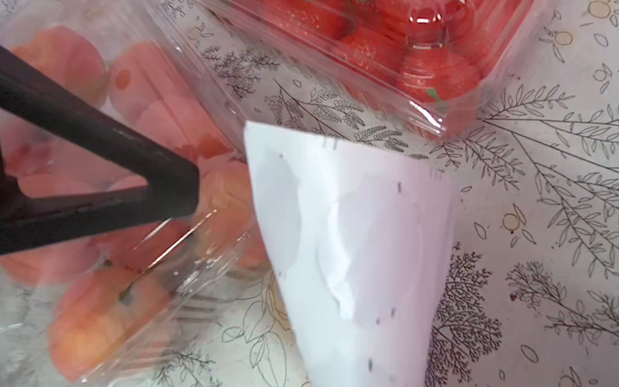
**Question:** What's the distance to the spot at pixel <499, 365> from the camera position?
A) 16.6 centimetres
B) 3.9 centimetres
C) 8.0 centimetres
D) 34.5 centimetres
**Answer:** A)

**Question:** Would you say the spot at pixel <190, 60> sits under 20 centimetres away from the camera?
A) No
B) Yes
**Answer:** A)

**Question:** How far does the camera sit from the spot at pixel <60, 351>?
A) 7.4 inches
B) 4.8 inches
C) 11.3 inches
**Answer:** A)

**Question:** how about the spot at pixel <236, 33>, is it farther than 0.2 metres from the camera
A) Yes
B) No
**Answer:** A)

